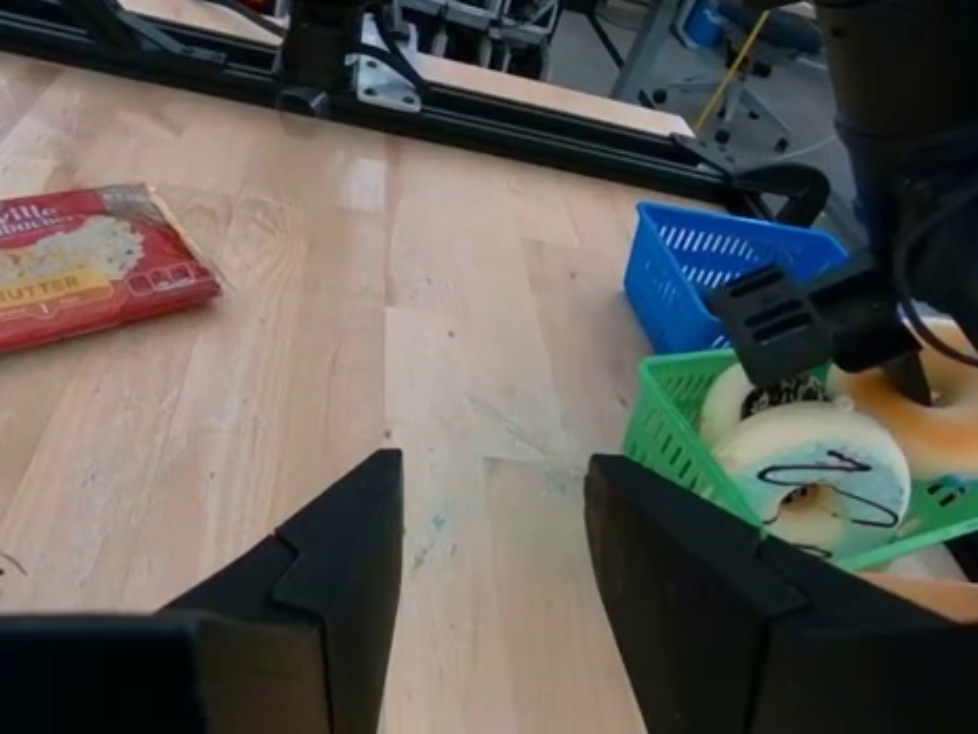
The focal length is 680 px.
If the photo were rotated 180 degrees, which side would the donut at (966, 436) end up on, right or left?
Left
After spinning the image a full circle, would the green basket at (958, 510) lie right or left of centre?
Right
